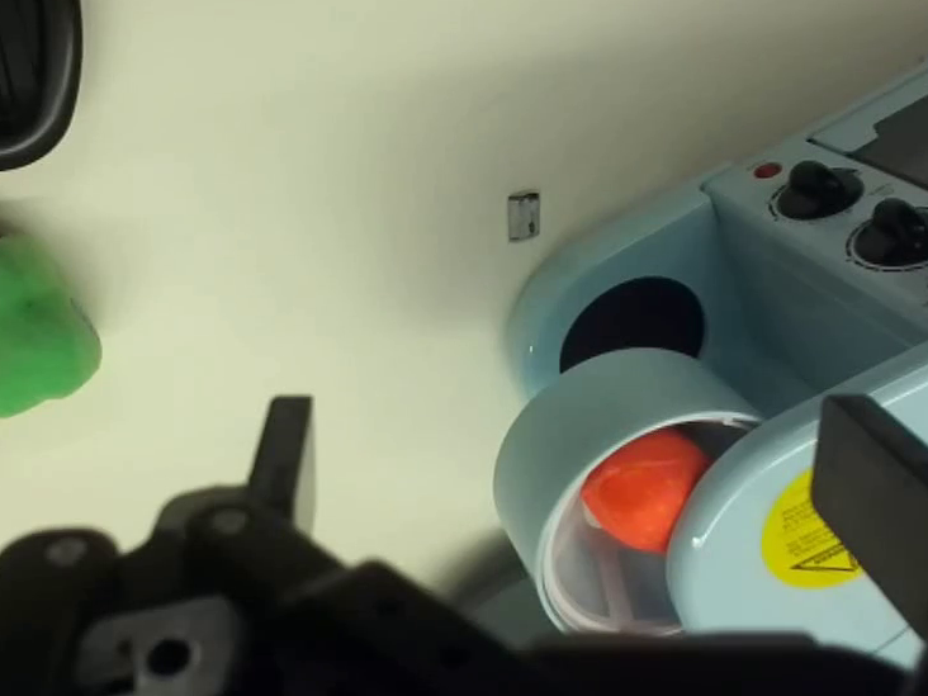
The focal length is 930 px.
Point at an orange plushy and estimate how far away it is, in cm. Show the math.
Location: (645, 491)
Endpoints: (600, 463), (685, 504)
Size in the image = sqrt((685 - 600)^2 + (504 - 463)^2) = 94 px
Physical size: about 3.5 cm
Depth = focal length * physical size / size in the image = 930 * 3.5 / 94 = 34.6 cm
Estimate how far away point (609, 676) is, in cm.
9.1
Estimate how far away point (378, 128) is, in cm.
46.1
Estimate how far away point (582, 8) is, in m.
0.460
